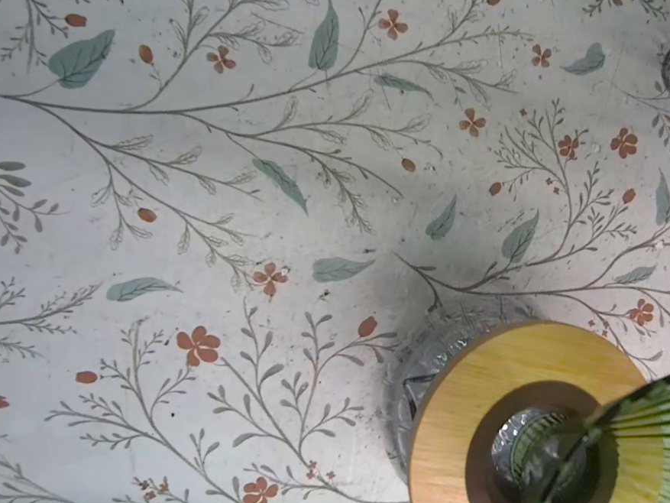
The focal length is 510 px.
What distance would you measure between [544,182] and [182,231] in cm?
19.1

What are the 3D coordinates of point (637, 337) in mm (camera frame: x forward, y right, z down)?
(274, 181, 48)

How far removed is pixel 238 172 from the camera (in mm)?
289

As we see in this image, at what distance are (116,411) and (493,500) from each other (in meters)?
0.196

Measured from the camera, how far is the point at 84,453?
0.960ft

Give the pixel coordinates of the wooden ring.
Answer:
(467, 440)

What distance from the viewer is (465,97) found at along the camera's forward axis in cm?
28.2

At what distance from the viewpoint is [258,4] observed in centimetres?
29.0

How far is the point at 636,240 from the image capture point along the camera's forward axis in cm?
27.5

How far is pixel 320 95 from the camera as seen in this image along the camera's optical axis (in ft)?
0.942

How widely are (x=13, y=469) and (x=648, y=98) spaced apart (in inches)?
14.89

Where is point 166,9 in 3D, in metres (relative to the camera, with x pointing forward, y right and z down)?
(0.292, -0.074, -0.108)

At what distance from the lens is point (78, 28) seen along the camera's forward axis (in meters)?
0.294

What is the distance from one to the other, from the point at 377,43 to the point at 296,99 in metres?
0.051

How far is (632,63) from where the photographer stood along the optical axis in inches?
10.88
